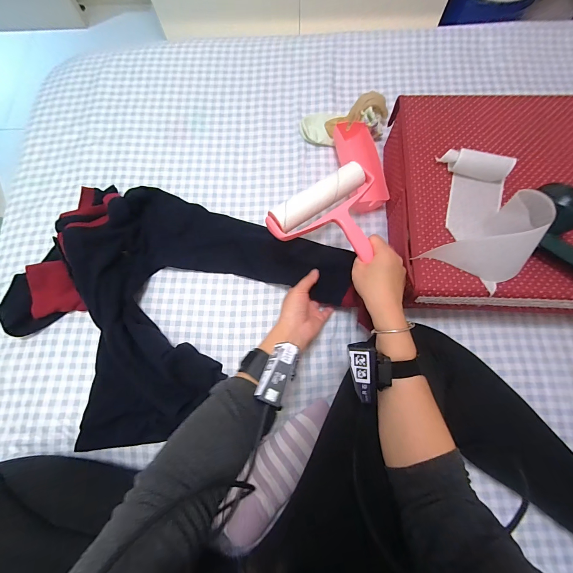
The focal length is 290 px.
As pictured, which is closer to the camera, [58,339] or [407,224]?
[407,224]

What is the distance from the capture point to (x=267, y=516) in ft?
1.359

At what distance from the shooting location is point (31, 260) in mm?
538

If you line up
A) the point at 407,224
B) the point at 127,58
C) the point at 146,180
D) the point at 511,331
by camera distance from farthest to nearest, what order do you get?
1. the point at 127,58
2. the point at 146,180
3. the point at 511,331
4. the point at 407,224

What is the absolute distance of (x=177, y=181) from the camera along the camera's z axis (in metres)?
0.572

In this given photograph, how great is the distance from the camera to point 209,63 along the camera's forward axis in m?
0.642

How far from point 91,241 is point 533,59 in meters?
0.973

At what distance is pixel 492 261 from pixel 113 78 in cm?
83.1

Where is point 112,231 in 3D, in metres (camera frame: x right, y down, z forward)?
(-0.304, -0.099, 0.509)

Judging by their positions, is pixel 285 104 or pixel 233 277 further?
pixel 285 104

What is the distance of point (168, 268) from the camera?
52.7 centimetres

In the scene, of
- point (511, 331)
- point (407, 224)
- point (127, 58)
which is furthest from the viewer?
point (127, 58)

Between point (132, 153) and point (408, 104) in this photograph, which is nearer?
point (408, 104)

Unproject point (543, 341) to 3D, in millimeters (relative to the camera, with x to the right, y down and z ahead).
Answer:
(432, 91, 482)

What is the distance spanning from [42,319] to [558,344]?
0.866m

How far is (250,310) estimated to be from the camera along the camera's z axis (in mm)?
509

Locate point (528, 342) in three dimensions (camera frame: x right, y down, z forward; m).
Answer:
(0.407, 0.093, 0.482)

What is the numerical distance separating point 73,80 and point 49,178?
0.251m

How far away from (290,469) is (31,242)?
620 mm

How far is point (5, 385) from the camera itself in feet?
1.570

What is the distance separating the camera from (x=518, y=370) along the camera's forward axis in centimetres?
47.0

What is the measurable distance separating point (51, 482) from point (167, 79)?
0.762 m

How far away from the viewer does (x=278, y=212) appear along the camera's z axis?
41.9 cm
